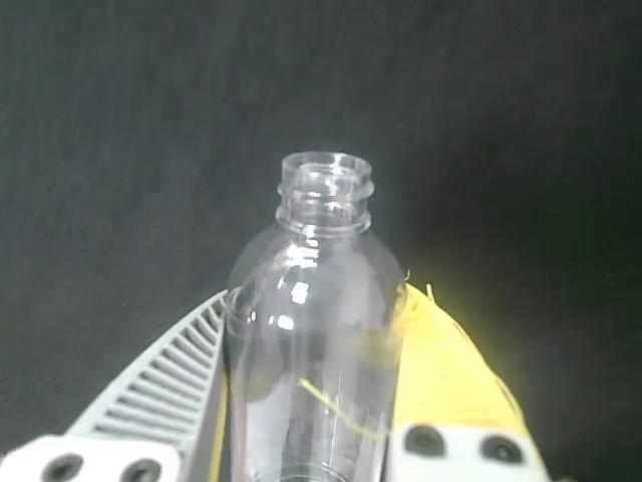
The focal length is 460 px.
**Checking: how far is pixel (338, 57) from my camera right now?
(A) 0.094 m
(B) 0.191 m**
(B) 0.191 m

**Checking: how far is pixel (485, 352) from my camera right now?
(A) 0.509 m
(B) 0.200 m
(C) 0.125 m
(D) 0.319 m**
(B) 0.200 m

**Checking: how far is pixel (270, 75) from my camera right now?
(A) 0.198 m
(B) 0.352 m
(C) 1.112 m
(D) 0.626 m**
(A) 0.198 m

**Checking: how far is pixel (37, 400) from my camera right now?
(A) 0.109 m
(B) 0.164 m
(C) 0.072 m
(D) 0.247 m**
(D) 0.247 m

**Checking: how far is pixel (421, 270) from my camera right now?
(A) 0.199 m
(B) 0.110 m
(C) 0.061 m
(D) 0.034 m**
(A) 0.199 m

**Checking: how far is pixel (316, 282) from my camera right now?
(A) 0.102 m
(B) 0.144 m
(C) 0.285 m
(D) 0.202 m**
(A) 0.102 m

